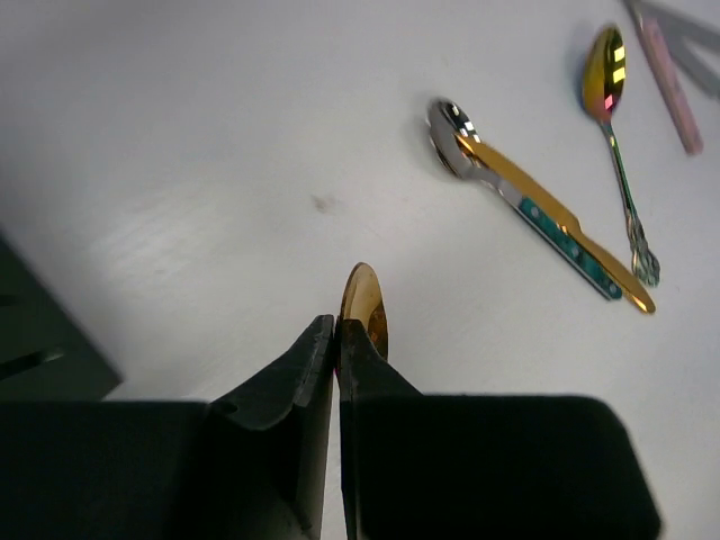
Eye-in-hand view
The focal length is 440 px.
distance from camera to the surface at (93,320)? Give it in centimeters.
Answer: about 25.9 centimeters
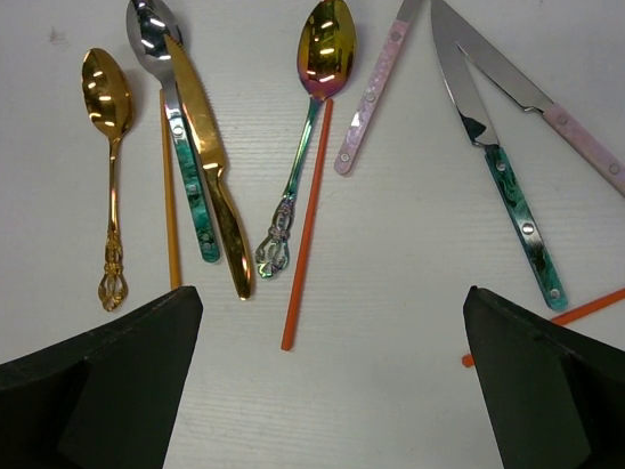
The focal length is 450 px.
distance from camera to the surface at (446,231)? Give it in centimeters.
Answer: about 31.1 centimeters
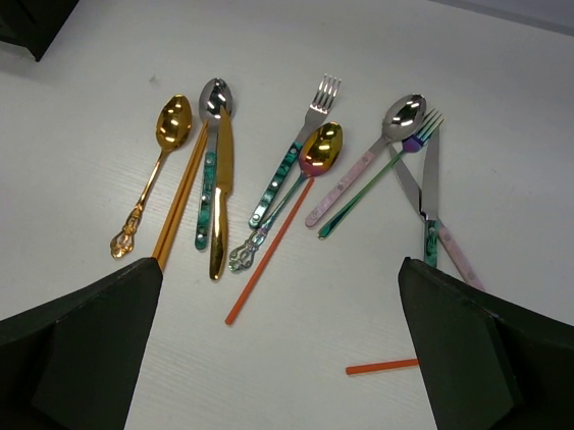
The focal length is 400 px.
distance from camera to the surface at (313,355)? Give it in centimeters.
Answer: about 39.8 centimeters
